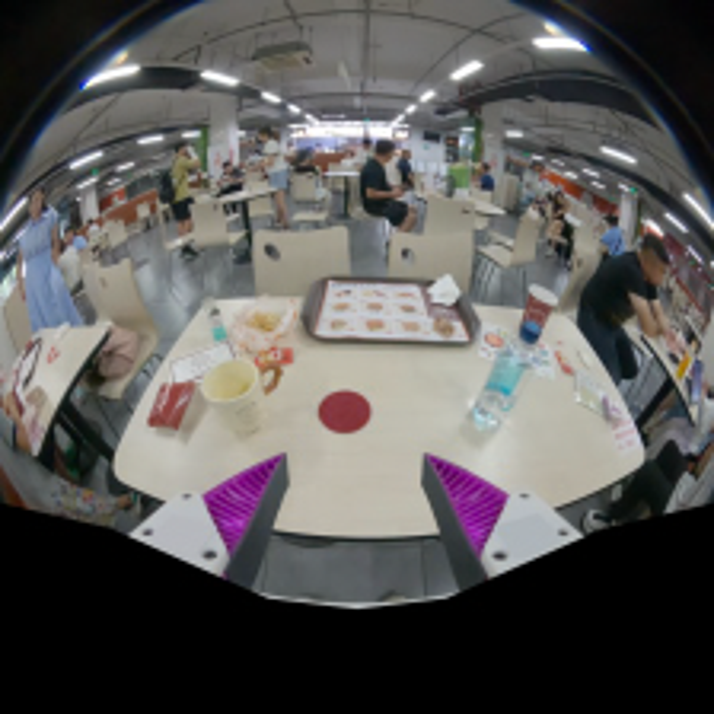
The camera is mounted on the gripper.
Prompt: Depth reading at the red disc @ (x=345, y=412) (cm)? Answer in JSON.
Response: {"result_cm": 47}

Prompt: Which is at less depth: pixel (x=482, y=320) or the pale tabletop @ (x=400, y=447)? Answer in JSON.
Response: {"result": "pale tabletop @ (x=400, y=447)"}

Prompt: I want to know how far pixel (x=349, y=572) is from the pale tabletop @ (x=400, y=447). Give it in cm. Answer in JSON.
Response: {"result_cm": 86}

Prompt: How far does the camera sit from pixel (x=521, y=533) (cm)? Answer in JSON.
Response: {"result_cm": 6}

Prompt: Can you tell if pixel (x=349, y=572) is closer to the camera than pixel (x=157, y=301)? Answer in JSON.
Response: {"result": true}

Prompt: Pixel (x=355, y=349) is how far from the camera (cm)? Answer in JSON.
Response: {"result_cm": 60}

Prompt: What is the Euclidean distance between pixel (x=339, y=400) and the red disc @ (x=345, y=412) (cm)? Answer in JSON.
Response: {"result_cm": 3}

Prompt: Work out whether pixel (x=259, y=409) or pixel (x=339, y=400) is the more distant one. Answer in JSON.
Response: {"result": "pixel (x=339, y=400)"}

